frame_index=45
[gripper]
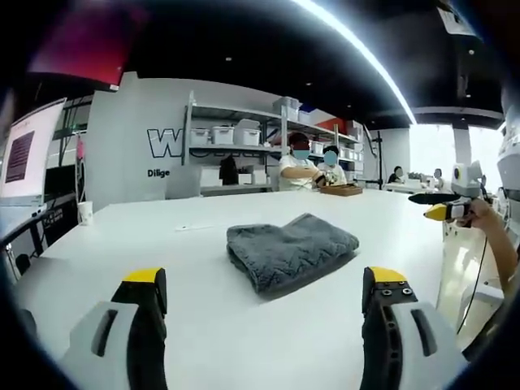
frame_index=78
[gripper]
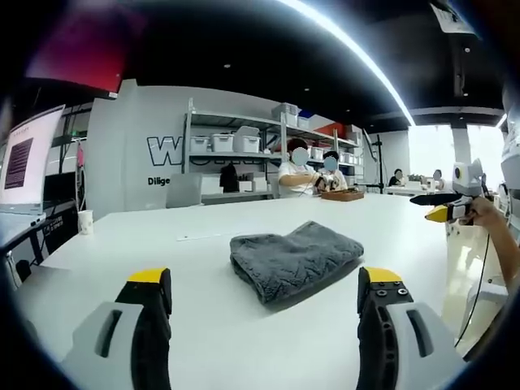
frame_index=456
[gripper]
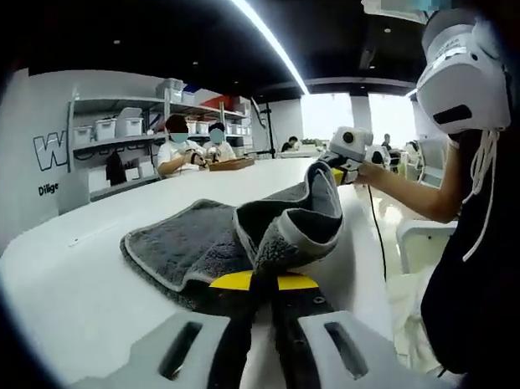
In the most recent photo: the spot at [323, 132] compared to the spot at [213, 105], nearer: spot at [213, 105]
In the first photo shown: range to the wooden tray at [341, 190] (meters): 1.20
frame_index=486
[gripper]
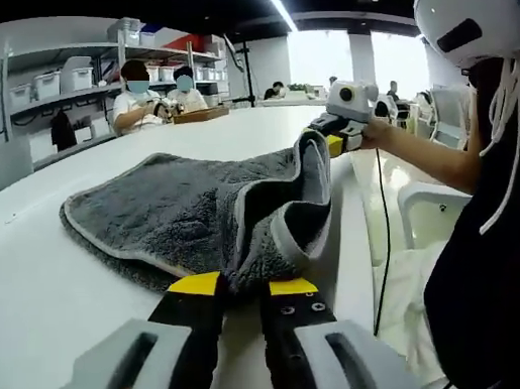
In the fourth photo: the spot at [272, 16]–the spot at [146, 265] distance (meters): 5.42
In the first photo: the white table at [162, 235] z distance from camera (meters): 0.42
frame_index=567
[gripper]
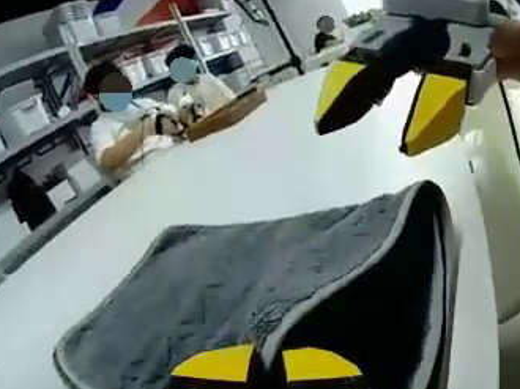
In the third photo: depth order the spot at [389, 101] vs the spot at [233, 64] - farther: spot at [389, 101]
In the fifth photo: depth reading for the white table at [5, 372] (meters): 0.32
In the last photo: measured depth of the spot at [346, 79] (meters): 0.17
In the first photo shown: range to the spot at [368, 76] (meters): 2.24
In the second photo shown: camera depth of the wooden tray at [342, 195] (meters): 1.19
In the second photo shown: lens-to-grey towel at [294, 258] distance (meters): 0.27
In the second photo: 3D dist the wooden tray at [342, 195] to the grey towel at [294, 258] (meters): 1.08
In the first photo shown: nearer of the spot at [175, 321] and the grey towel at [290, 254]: spot at [175, 321]
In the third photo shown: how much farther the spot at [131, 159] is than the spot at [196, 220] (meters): 1.95
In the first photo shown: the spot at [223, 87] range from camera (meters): 2.70
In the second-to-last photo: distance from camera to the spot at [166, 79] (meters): 2.65
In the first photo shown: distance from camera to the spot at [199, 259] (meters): 0.31
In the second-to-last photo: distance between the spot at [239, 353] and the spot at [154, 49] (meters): 3.45
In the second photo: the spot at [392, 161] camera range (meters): 4.18
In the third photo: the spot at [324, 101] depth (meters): 4.91
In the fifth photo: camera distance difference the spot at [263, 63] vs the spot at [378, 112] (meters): 4.50
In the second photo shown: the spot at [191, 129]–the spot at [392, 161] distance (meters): 5.50
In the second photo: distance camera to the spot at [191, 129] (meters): 2.48
